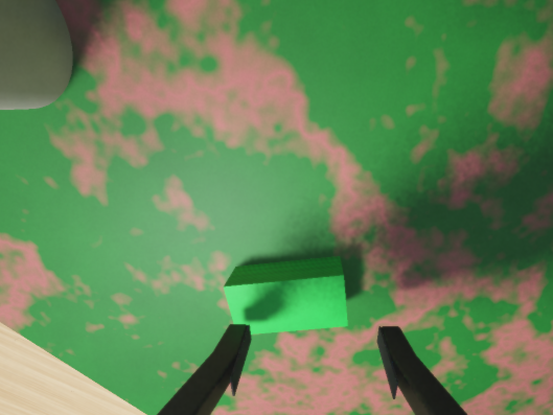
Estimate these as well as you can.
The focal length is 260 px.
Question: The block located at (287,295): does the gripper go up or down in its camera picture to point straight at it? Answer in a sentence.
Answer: In the camera picture, the jaws need to travel toward the block located at (287,295) by going up.

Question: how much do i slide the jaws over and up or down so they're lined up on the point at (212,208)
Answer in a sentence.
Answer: Before approaching the point at (212,208), the arm must first move 5.2 centimeters left and 5.1 centimeters up.

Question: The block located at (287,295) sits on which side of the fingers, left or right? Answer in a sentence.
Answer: The lateral correction needed for the block located at (287,295) is to the left.

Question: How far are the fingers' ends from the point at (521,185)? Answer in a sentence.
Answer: Measured at the fingertips, my distance to the point at (521,185) is 12.3 centimeters.

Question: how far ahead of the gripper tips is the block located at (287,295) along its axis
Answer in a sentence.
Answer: Depth-wise, along the approach, the block located at (287,295) lies in front of the fingers by 1.0 centimeters.

